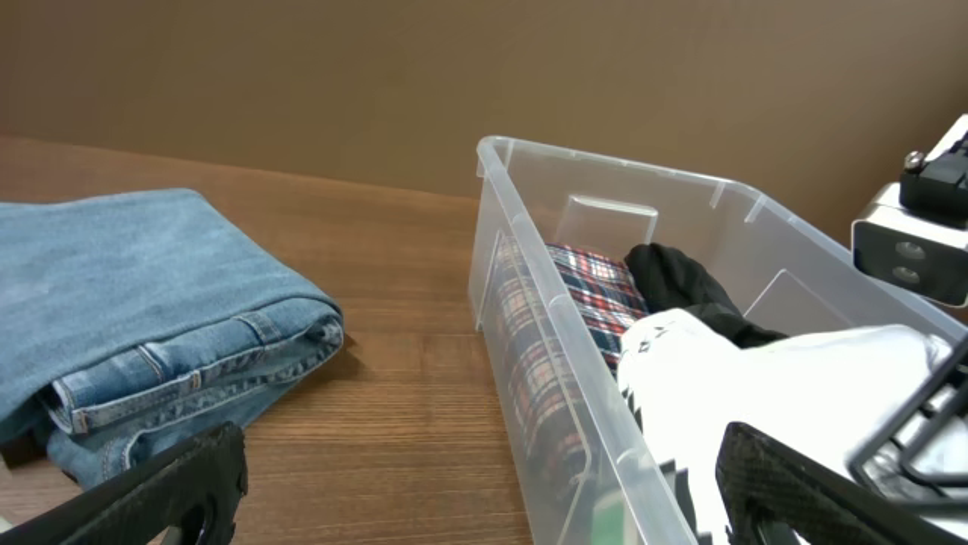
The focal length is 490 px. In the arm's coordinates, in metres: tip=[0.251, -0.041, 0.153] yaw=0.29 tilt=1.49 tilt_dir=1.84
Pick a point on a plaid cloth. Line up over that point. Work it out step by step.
Plaid cloth: at (589, 288)
Going straight down, the gripper lands: below the image
Gap right in the image ≈ 0.109 m
Gap up in the image ≈ 0.262 m
Image right, in the arm's axes = (cos(yaw), sin(yaw)) = (cos(0.29), sin(0.29)) = (0.958, 0.286)
Image up, in the arm's axes = (-sin(yaw), cos(yaw)) = (-0.286, 0.958)
Move = gap right × image right + gap up × image up = 0.109 × (0.958, 0.286) + 0.262 × (-0.286, 0.958) = (0.029, 0.282) m
New position = tip + move = (0.251, -0.041) + (0.029, 0.282) = (0.280, 0.241) m
Distance to move = √(0.029² + 0.282²) = 0.283 m
Lined up to begin with (within 0.02 m)? 0.283 ≥ 0.02, so no
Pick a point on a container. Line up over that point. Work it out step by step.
Container: at (607, 164)
Going straight down, the gripper lands: below the image
Gap right in the image ≈ 0.117 m
Gap up in the image ≈ 0.352 m
Image right, in the arm's axes = (cos(yaw), sin(yaw)) = (cos(0.29), sin(0.29)) = (0.958, 0.286)
Image up, in the arm's axes = (-sin(yaw), cos(yaw)) = (-0.286, 0.958)
Move = gap right × image right + gap up × image up = 0.117 × (0.958, 0.286) + 0.352 × (-0.286, 0.958) = (0.011, 0.371) m
New position = tip + move = (0.251, -0.041) + (0.011, 0.371) = (0.262, 0.330) m
Distance to move = √(0.011² + 0.371²) = 0.371 m
Lined up to begin with (within 0.02 m)? 0.371 ≥ 0.02, so no
